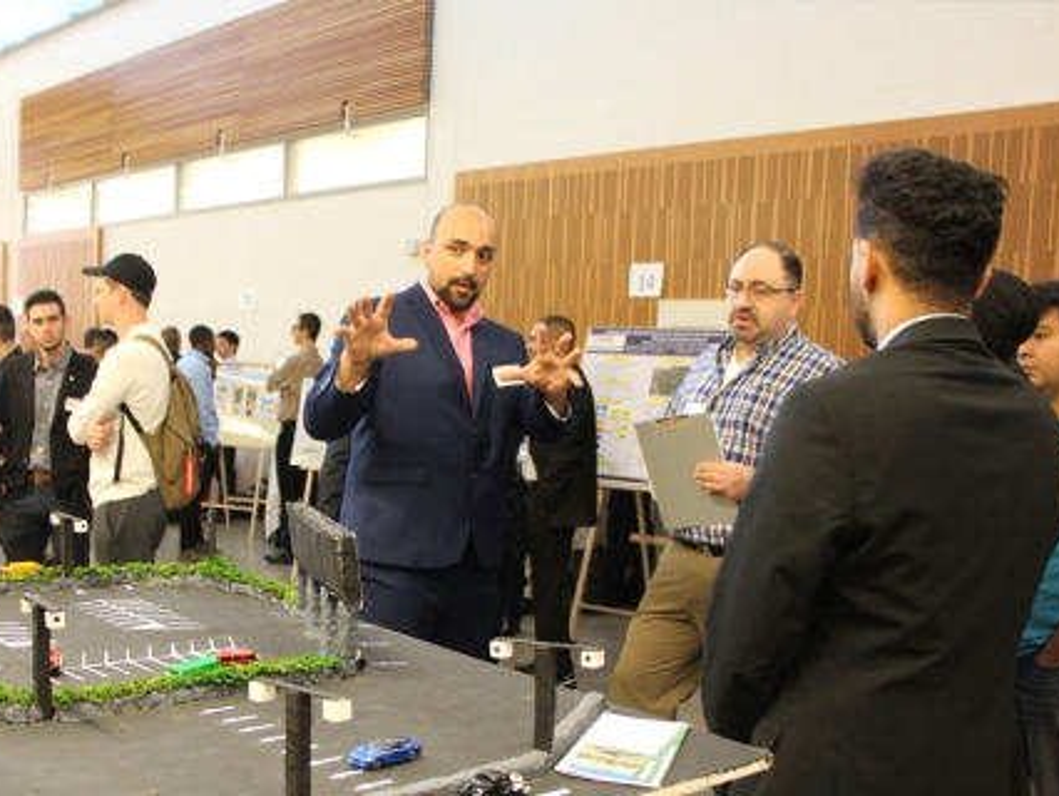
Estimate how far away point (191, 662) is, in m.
1.645
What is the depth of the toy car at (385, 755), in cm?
134.1
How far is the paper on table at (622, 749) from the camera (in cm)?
135.5
